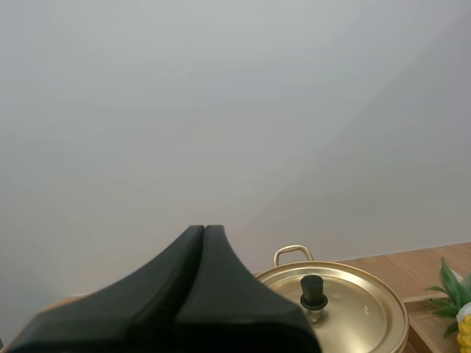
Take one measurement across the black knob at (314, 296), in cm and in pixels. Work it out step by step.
Real size ~ 3.3 cm
Opposite edges: (314, 275), (314, 309)
Size in the image = 309 - 275 = 34 px
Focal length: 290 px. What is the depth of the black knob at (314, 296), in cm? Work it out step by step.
Distance = focal length * real size / size in the image = 290 * 3.3 / 34 = 28.1 cm
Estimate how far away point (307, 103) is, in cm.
44.7
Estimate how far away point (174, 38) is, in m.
0.42
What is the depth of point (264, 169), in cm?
47.1
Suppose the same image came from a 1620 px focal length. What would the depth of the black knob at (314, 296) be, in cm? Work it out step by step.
Distance = focal length * real size / size in the image = 1620 * 3.3 / 34 = 157.2 cm
